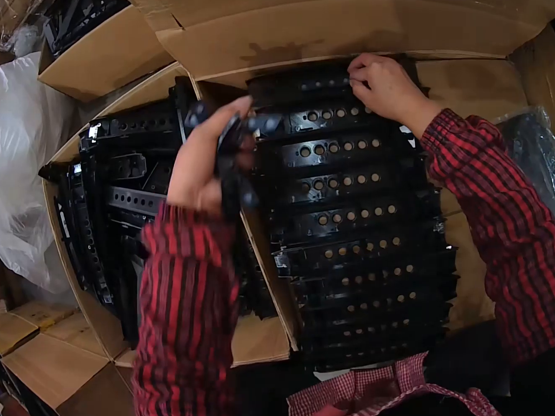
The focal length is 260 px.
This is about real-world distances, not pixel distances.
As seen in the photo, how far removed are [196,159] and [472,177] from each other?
0.281m

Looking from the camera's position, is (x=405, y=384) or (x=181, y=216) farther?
(x=405, y=384)

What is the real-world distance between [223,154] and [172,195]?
0.063 meters

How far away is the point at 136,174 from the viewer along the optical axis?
1.582ft

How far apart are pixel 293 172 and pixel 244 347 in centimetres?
35.9

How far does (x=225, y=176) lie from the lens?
0.780 feet

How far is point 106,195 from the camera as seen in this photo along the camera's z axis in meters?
0.486

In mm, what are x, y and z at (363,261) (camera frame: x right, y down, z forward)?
(135, 86, 386)

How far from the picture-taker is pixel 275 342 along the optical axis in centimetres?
47.7

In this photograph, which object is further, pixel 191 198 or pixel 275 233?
pixel 275 233

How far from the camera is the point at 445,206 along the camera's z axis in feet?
1.160

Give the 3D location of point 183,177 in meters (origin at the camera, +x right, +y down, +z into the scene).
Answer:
(-0.089, -0.029, 0.232)

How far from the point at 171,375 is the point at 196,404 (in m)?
0.037

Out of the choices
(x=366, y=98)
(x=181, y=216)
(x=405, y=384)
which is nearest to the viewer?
(x=181, y=216)

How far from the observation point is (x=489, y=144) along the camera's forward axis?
0.650 feet

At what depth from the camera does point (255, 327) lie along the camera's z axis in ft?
1.865

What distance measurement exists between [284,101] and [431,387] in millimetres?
435

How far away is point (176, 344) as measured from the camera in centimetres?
20.7

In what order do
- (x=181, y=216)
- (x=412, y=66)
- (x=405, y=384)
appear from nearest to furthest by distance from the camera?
(x=181, y=216), (x=412, y=66), (x=405, y=384)

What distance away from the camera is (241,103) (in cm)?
24.6

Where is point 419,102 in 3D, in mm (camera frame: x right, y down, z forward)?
(168, -124, 251)

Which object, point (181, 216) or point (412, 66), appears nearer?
point (181, 216)

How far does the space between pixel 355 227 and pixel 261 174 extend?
16.8 cm
